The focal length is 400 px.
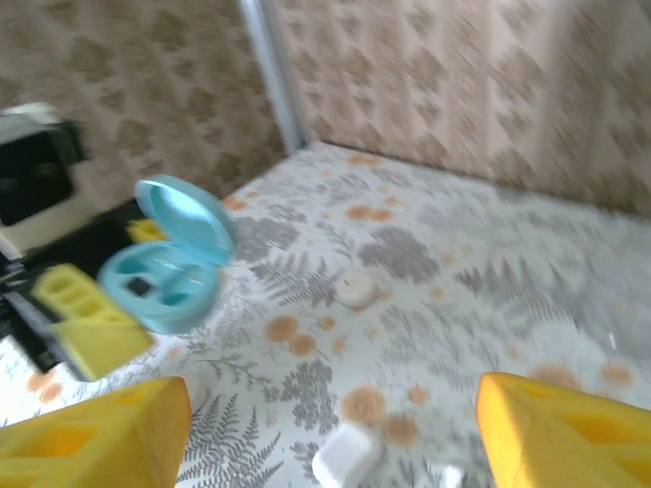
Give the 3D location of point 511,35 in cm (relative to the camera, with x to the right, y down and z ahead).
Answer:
(22.7, -25.9, 48.8)

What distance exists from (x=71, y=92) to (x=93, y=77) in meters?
0.04

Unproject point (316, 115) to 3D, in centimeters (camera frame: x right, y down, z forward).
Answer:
(-2.5, -27.9, 86.3)

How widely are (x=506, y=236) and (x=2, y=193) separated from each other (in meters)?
0.51

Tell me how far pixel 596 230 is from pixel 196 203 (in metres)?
0.50

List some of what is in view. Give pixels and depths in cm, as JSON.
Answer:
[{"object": "case", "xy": [168, 269], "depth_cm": 18.4}]

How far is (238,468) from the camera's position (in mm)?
366

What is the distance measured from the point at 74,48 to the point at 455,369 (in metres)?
0.71

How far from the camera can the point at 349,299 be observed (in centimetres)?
47.7

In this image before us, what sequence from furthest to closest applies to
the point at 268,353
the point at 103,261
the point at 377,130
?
the point at 377,130 > the point at 268,353 > the point at 103,261

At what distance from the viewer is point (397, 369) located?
0.41 meters

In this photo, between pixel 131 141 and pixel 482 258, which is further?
pixel 131 141

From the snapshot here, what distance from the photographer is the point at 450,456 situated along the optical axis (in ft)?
1.09

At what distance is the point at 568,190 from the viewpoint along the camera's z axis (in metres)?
0.55

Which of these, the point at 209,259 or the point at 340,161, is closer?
the point at 209,259

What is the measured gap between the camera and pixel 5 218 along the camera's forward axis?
18.3cm

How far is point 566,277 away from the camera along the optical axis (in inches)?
17.47

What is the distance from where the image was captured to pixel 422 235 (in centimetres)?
55.8
